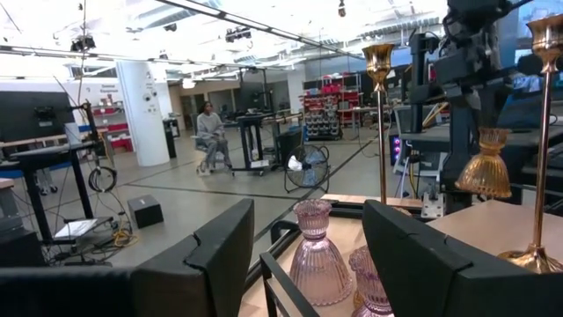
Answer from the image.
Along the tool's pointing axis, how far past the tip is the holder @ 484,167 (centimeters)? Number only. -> 25.3
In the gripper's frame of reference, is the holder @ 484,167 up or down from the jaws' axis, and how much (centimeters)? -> down 8.1
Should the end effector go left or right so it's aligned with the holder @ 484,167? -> right
